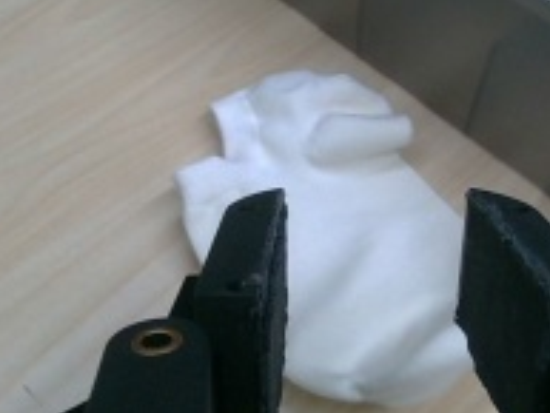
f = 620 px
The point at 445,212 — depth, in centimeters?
Roughly 21.4 cm from the viewpoint.
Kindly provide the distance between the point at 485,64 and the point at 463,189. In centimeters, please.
I'd say 4.6 cm.
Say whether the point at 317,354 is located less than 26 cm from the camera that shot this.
Yes
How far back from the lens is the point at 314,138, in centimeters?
21.7 cm or so.
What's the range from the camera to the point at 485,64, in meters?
Its depth is about 0.204 m.
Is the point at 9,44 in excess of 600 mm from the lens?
No
